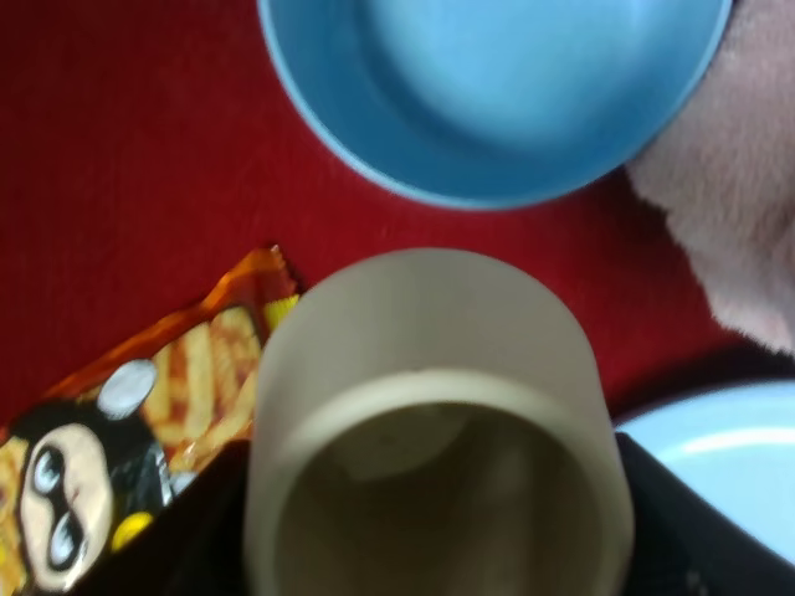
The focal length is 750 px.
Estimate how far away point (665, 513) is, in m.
0.082
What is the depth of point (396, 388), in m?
0.081
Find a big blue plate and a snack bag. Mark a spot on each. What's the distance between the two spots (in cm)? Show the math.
Big blue plate: pixel (465, 104), depth ≈ 22.2 cm
Snack bag: pixel (128, 428), depth ≈ 21.8 cm
Offset in the image plane ≈ 13.5 cm
Depth offset = 22.2 - 21.8 = 0.4 cm
Distance = sqrt(offset in the image plane^2 + depth offset^2) = sqrt(13.5^2 + 0.4^2) = 13.5 cm
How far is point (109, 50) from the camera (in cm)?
23.9
